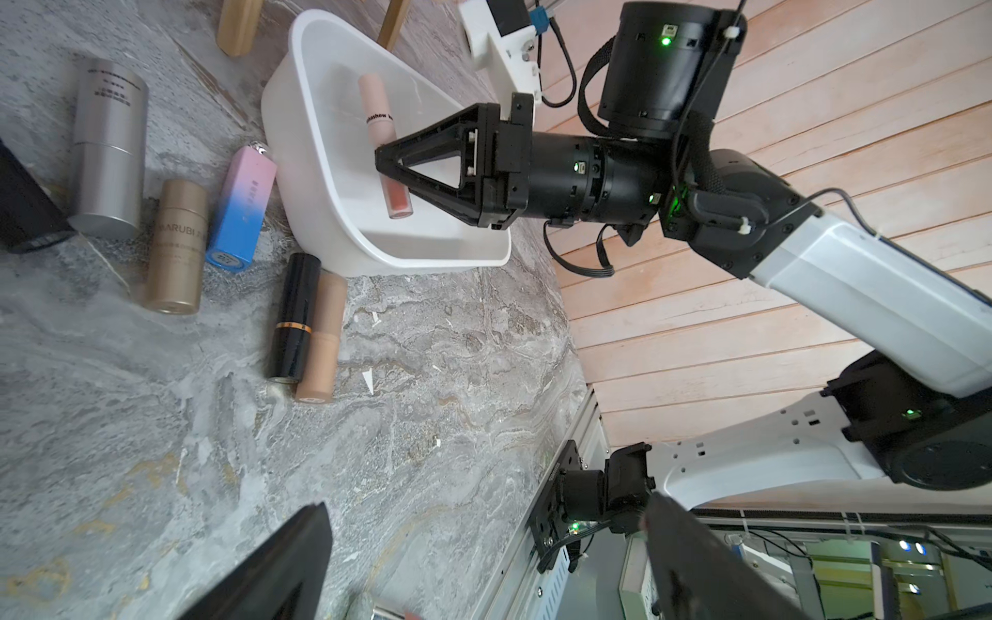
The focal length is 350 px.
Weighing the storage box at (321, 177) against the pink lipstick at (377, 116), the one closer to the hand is the storage box.
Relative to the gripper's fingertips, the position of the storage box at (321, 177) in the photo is higher.
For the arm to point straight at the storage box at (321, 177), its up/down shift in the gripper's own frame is 6.6 cm up.
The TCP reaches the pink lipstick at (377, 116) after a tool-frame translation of 7.4 cm to the left, 9.5 cm up and 20.5 cm forward.
